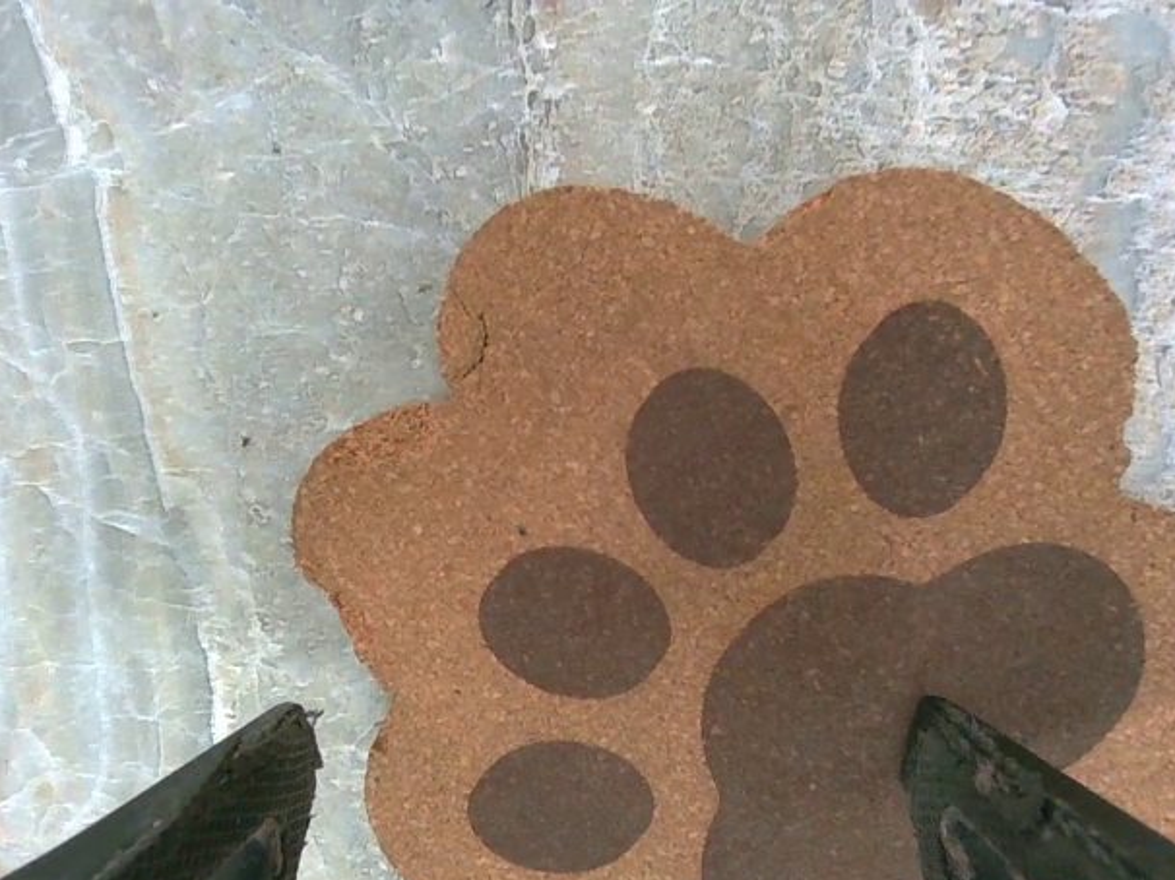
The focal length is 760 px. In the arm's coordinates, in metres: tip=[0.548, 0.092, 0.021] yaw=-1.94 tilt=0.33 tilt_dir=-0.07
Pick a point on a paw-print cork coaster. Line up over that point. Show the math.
Paw-print cork coaster: at (743, 563)
Where the gripper would land: (614, 726)
Error right in the picture: about 0.016 m
Error up in the picture: about 0.021 m
Picture right, in the arm's axes = (cos(yaw), sin(yaw)) = (cos(-1.94), sin(-1.94)) = (-0.361, -0.933)
Picture up, in the arm's axes = (-sin(yaw), cos(yaw)) = (0.933, -0.361)
Move = error right * picture right + error up * picture up = 0.016 * (-0.361, -0.933) + 0.021 * (0.933, -0.361) = (0.014, -0.023) m
Goal = tip + move = (0.548, 0.092) + (0.014, -0.023) = (0.562, 0.069) m
Distance to move = sqrt(0.014^2 + (-0.023)^2) = 0.027 m
Lined up to begin with (within 0.02 m)? 0.027 >= 0.02, so no
